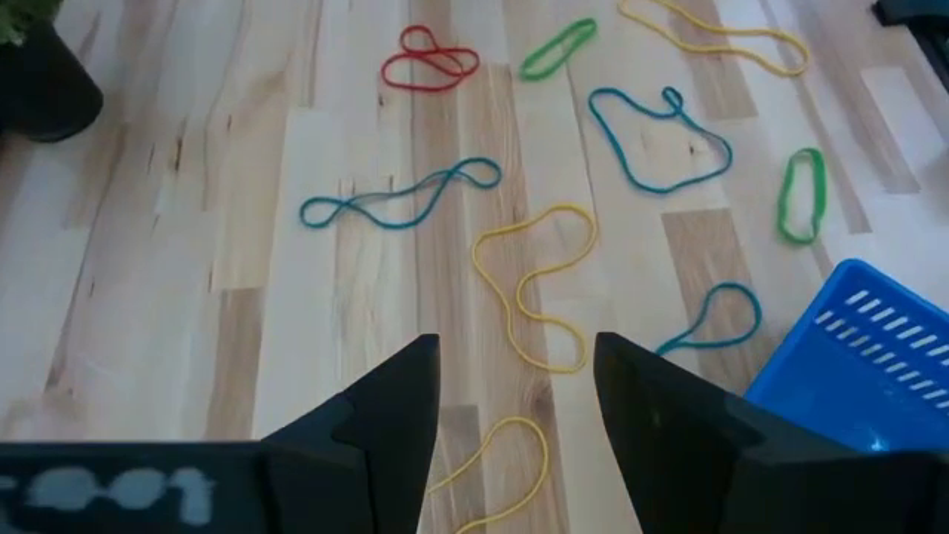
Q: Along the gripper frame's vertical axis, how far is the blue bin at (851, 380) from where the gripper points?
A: Down: 94 millimetres
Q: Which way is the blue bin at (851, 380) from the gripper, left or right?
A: Right
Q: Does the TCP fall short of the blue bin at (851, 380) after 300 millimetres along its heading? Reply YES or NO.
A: NO
